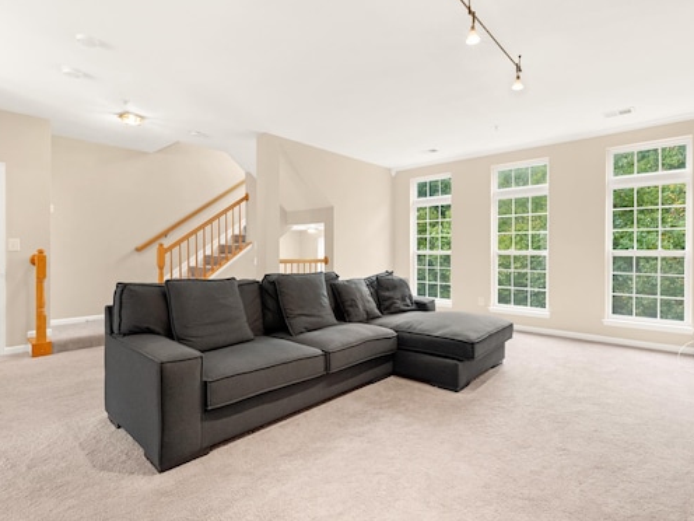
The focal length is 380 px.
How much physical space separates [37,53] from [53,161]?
2.83 metres

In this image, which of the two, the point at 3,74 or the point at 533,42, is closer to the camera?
the point at 533,42

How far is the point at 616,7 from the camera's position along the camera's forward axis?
2257 mm

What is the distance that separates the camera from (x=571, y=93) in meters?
3.49

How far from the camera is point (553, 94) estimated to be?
353 cm

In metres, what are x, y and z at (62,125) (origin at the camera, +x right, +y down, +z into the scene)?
(-3.51, -1.68, 5.03)

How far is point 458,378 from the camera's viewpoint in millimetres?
2981

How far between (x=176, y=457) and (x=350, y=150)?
4.67 m

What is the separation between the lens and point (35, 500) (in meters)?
1.83

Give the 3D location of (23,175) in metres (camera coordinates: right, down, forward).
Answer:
(-3.61, -0.95, 4.58)

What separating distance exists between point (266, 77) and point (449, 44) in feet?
5.31

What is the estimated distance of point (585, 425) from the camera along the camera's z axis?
94.8 inches

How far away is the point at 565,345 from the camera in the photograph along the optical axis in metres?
4.46

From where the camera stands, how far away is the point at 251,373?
7.58 ft

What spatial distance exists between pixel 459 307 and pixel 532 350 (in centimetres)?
181

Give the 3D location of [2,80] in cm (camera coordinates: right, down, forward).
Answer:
(-310, -163, 371)

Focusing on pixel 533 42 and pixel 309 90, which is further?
pixel 309 90

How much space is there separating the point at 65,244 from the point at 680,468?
6963mm

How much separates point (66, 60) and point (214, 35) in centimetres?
141

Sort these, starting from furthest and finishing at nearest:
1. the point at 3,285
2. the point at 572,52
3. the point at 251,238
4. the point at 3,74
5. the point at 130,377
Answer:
the point at 251,238, the point at 3,285, the point at 3,74, the point at 572,52, the point at 130,377

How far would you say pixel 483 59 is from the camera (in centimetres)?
294

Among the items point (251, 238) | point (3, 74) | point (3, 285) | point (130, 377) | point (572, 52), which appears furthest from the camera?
point (251, 238)

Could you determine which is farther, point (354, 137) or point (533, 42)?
point (354, 137)
